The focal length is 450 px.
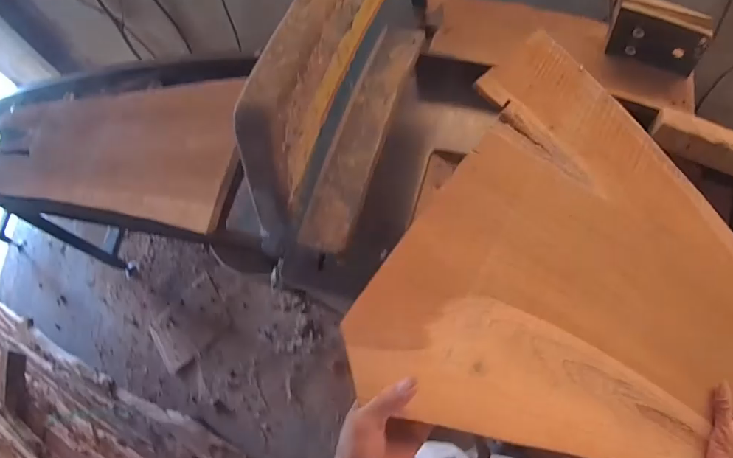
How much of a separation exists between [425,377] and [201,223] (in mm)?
525

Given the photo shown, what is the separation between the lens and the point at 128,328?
1857 millimetres

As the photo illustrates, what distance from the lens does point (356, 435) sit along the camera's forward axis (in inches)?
14.66

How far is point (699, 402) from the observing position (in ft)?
1.318

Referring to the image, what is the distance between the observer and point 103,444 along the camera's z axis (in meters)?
0.965

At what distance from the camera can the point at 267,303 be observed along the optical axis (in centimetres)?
170.2

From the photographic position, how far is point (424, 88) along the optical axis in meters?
0.855

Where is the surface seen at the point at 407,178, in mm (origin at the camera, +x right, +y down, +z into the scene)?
(68, -85, 762)

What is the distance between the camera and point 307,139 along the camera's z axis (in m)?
0.537

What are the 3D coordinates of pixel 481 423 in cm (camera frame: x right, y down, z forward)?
(10.6, 18.5, 39.2)

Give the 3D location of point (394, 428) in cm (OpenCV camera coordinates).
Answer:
(2.3, 19.1, 40.8)

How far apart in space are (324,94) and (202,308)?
1467 mm

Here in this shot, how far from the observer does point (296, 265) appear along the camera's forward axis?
72.3cm

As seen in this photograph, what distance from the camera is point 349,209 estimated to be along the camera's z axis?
57.3cm
